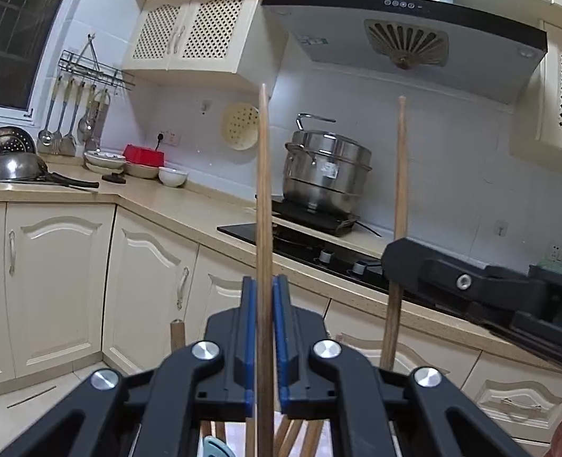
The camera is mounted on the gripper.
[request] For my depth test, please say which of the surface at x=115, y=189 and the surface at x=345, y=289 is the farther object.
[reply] The surface at x=115, y=189
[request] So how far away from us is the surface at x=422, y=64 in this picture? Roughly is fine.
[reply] 105 cm
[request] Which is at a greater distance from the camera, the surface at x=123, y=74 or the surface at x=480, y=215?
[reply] The surface at x=123, y=74
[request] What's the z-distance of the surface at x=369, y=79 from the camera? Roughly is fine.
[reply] 125 cm
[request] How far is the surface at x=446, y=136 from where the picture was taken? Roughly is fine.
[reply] 114 cm
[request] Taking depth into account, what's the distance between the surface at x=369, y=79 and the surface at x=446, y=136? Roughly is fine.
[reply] 40 cm
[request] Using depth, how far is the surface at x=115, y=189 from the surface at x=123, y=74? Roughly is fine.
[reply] 78 cm
